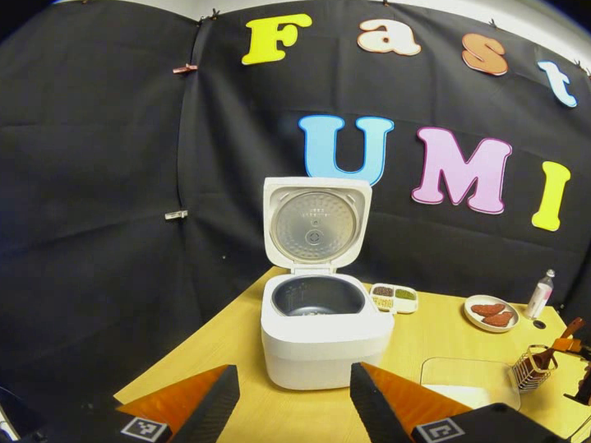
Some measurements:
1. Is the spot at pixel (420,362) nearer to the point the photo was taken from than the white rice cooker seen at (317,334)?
no
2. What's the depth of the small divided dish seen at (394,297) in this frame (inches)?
Along the camera's viewing axis, the small divided dish seen at (394,297) is 30.5 in out.
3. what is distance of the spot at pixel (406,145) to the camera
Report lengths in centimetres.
Relative to the camera, the spot at pixel (406,145) sits at a depth of 80.2 cm.
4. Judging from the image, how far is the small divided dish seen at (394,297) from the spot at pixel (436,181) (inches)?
A straight line from the small divided dish seen at (394,297) to the spot at pixel (436,181) would be 18.4 in long.
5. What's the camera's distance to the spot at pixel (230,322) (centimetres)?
The camera sees the spot at pixel (230,322) at a depth of 65.2 cm.
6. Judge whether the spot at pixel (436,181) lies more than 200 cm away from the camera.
no
